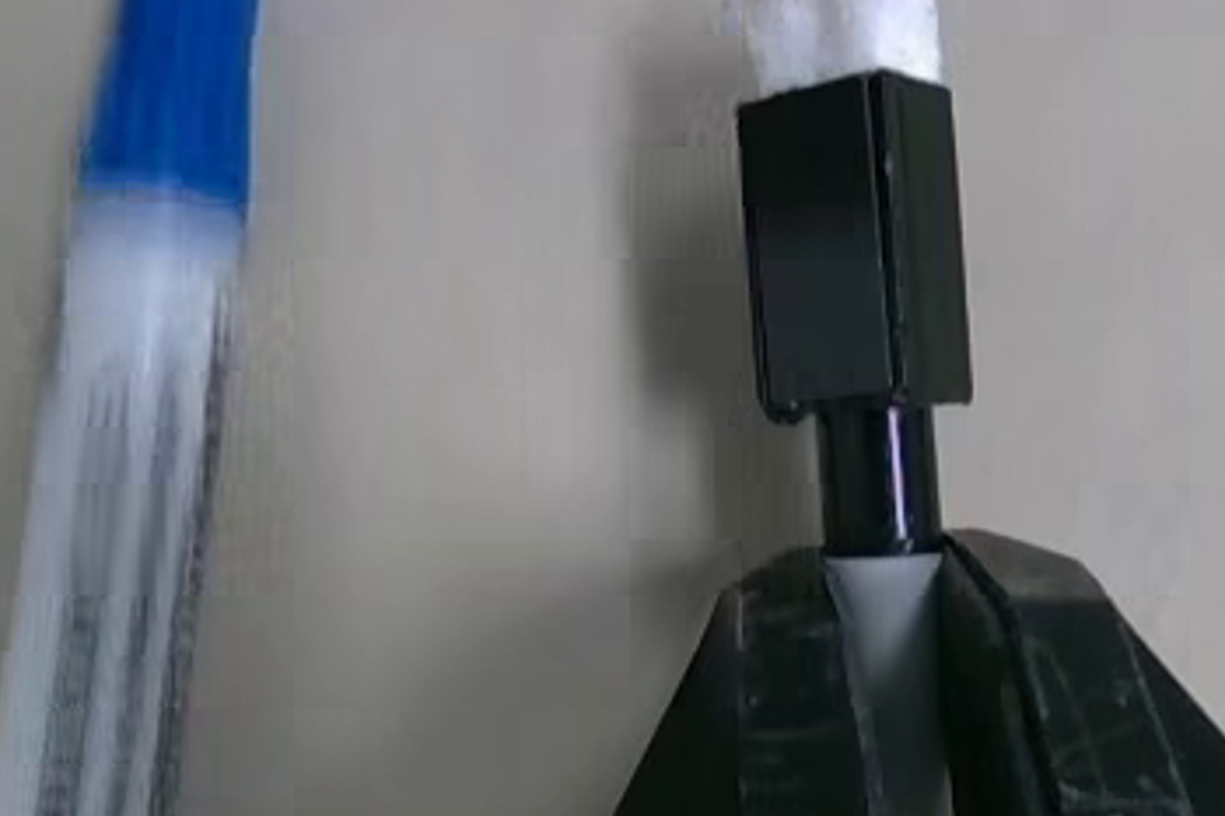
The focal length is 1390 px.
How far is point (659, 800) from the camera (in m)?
0.070
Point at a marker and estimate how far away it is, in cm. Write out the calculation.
Location: (78, 814)
Edges: (27, 534), (201, 558)
Apparent span = √((201 - 27)² + (558 - 534)²) = 176 px
True span ≈ 1.5 cm
Distance = focal length × true span / apparent span = 1390 × 1.5 / 176 = 11.8 cm
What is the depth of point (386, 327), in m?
0.125
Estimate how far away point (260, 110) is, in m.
0.125
